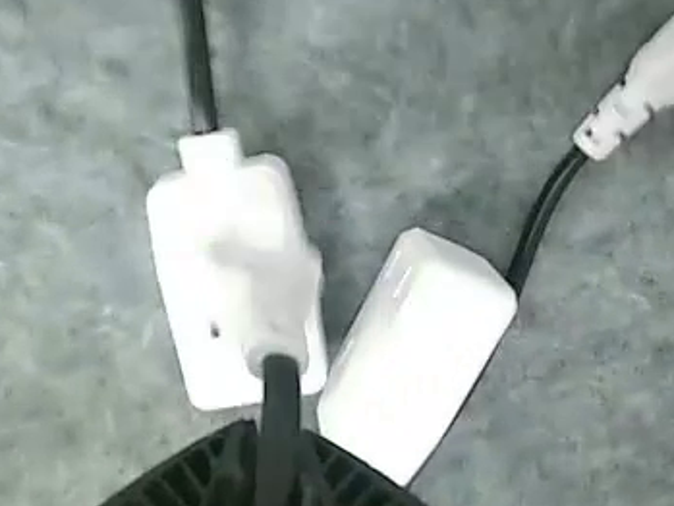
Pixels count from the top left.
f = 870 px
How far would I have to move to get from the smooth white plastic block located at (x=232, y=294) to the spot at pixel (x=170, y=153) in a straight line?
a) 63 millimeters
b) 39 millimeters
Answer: b
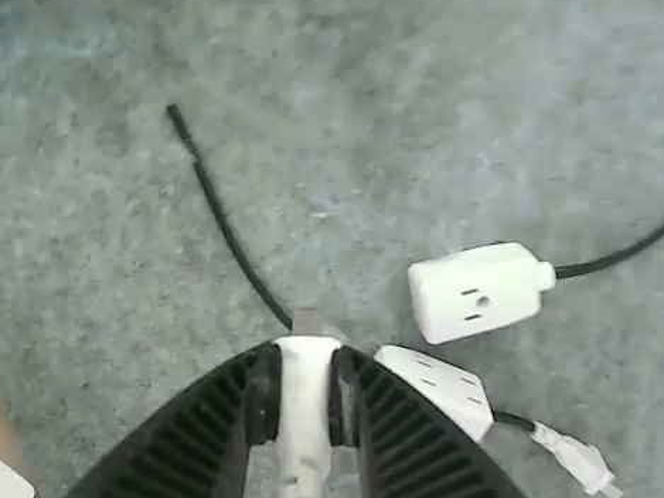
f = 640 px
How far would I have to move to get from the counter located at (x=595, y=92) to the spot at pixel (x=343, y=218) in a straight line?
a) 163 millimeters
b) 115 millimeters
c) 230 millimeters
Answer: b
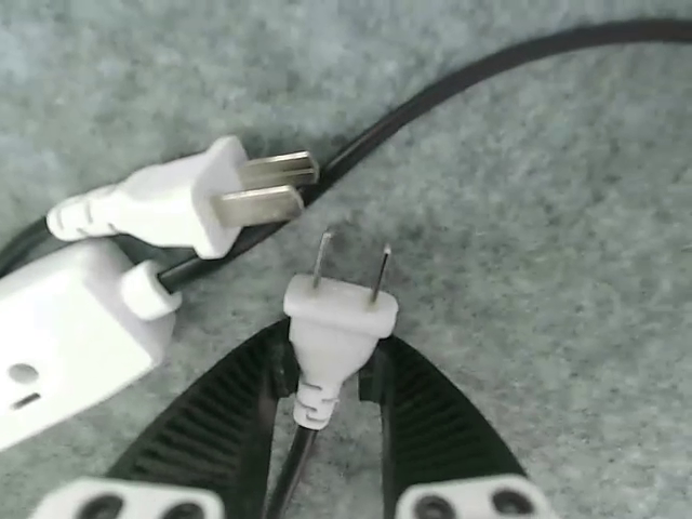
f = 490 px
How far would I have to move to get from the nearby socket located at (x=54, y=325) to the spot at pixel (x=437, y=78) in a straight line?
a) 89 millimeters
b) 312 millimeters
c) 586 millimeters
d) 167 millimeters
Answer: a
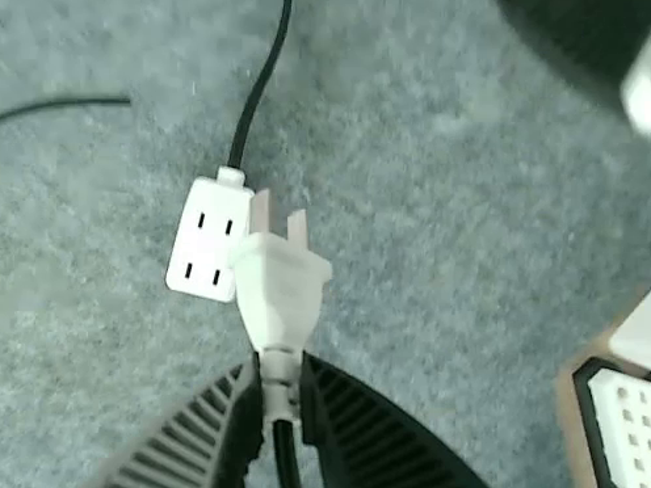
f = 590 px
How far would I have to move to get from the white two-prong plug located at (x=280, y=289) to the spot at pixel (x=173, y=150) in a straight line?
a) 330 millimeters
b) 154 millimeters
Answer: b
